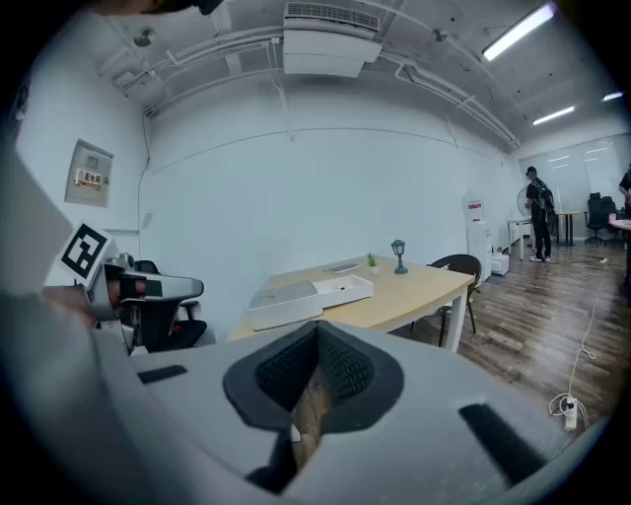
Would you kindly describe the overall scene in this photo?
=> This is a wide-angle view of a bright, white-walled room with a wooden-look floor and exposed pipes on the ceiling. A light wood table holds white containers, a small green plant and a dark teal ornament, with chairs nearby. Part of a gripper fills the foreground, and a person in dark clothes stands in the background on the right.
How far from the camera would you say the box at (309, 295) is, in meters?
=> The box at (309, 295) is at a depth of 0.51 meters.
Kindly provide the distance between the surface at (217, 269) and the surface at (295, 194). (Unit: meters)
=> The real-world distance between the surface at (217, 269) and the surface at (295, 194) is approximately 1.04 meters.
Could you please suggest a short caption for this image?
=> Gripper view of a table in a white room
If you measured straight from the surface at (354, 343) to the box at (309, 295) with a ruler, what would you get, in meters?
=> The surface at (354, 343) and the box at (309, 295) sit about 0.46 meters from each other.
Need depth of the surface at (295, 127) from the camera. (Unit: meters)
=> From where the picture was taken, the surface at (295, 127) is about 1.33 meters away.
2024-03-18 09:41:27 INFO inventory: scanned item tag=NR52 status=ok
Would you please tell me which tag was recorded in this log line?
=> NR52
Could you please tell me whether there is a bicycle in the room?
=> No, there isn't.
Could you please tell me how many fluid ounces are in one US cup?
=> There are 8 US fluid ounces in one US cup.
